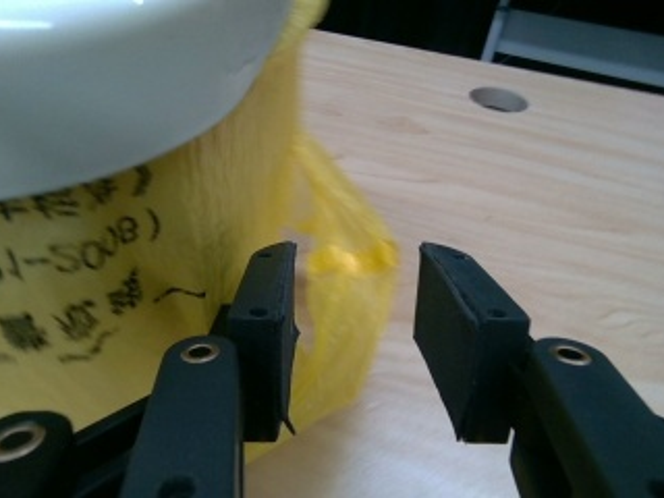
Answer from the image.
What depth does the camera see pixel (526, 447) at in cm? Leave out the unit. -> 7.1
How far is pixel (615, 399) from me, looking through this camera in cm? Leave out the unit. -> 6.0
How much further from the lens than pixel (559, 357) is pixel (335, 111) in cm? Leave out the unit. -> 28.6
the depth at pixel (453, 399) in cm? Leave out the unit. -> 8.2
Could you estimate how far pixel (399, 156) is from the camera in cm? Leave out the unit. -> 31.1
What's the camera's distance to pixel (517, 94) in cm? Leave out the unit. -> 40.3
